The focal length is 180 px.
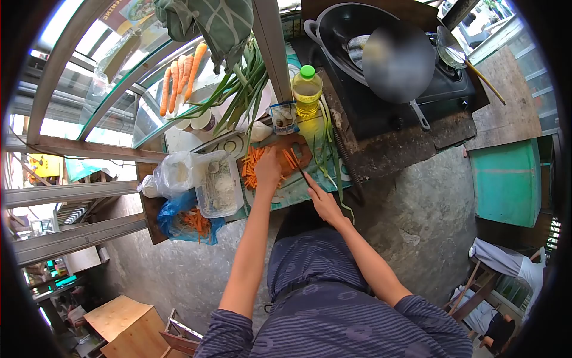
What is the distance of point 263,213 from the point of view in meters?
0.41

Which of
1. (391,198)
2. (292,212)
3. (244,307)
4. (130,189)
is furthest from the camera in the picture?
(391,198)

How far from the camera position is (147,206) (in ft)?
1.58

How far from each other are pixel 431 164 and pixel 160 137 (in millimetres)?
2088

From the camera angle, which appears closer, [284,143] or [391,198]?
[284,143]

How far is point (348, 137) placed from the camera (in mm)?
571

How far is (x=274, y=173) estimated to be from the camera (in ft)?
1.52

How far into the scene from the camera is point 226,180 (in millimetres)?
606

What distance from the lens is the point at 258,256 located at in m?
0.35

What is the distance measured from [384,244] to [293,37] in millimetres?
1640

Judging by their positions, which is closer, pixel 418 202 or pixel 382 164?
pixel 382 164

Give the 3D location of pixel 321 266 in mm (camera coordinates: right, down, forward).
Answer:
(83, 215, 395)

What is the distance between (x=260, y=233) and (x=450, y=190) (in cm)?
224.5

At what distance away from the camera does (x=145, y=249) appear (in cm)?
158.2

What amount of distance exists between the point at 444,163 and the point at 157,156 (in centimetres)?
226.4

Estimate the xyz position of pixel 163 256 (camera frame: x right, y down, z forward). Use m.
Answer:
(-1.397, 0.905, 1.587)

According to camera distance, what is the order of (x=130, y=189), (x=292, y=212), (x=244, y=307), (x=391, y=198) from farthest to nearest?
(x=391, y=198) → (x=292, y=212) → (x=130, y=189) → (x=244, y=307)

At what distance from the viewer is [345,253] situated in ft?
1.44

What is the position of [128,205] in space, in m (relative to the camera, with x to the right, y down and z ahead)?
(-1.946, 0.360, 1.609)

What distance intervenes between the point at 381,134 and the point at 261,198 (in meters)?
0.46

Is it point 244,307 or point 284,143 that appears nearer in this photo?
point 244,307

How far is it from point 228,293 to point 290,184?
388 millimetres

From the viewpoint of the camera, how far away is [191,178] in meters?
0.50
